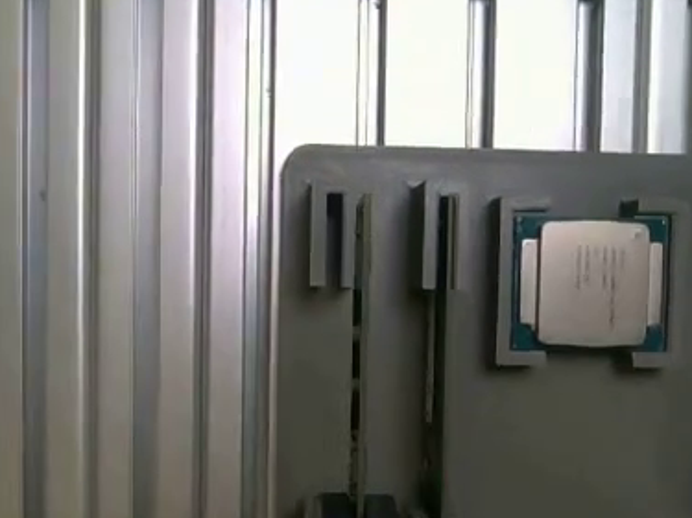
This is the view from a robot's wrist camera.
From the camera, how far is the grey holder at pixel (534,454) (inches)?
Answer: 10
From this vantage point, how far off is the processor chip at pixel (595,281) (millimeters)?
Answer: 250
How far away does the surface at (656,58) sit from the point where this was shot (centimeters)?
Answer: 28
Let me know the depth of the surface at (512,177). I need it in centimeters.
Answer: 26
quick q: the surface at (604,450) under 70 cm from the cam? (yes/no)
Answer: yes
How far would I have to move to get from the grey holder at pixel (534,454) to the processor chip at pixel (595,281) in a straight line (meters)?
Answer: 0.06
